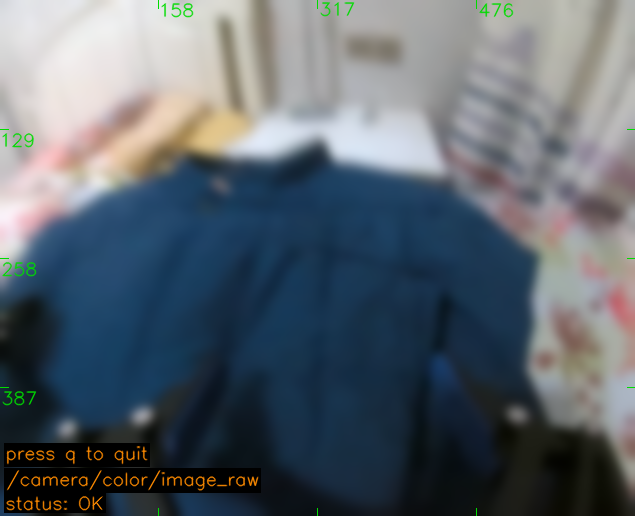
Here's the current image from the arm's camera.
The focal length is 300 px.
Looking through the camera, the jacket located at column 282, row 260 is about 0.178 m away.
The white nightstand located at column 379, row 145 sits 0.663 m from the camera.
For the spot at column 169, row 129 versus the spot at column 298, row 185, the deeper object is the spot at column 169, row 129.
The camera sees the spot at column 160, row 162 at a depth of 0.748 m.
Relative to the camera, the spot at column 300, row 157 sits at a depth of 0.273 m.
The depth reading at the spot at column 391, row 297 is 0.154 m.
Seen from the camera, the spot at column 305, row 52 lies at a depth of 0.764 m.
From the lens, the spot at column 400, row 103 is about 0.836 m away.
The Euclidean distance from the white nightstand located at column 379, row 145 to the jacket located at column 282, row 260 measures 0.580 m.
